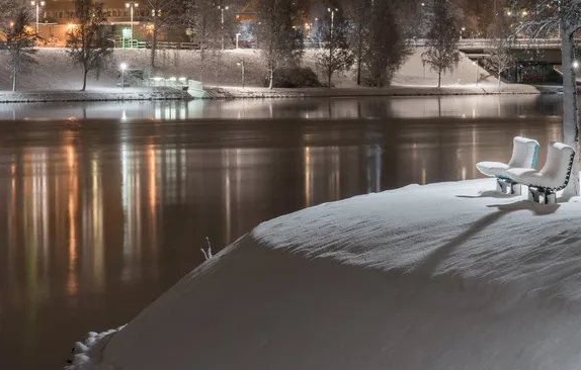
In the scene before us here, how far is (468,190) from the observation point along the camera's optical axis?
81.4 feet

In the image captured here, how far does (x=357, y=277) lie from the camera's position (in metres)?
17.5

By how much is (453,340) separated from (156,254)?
12.8 metres

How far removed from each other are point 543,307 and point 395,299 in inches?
94.0

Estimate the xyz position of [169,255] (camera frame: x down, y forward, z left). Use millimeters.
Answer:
(1452, 26607, 2483)

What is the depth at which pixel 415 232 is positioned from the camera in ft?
63.8

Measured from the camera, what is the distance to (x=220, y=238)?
28.7 m

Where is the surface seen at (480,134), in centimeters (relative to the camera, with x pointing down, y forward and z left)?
(-245, 6270, -927)

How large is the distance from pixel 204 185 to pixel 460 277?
23853 mm

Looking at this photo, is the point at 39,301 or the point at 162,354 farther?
the point at 39,301

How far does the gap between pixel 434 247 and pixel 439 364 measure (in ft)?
12.8

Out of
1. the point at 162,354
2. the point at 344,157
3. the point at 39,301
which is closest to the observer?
the point at 162,354

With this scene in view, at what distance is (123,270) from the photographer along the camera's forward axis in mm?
25002

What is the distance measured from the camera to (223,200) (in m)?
35.6

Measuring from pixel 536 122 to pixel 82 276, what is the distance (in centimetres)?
5381

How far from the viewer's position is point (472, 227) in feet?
63.4

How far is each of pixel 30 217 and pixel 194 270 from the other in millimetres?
12074

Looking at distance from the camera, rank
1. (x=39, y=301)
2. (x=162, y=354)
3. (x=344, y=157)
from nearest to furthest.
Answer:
1. (x=162, y=354)
2. (x=39, y=301)
3. (x=344, y=157)

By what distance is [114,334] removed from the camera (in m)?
19.3

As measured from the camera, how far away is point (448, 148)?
53.8 metres

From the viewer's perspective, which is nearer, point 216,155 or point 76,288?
point 76,288

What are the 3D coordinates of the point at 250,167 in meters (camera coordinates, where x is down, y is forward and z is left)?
(-0.61, 45.59, 1.40)
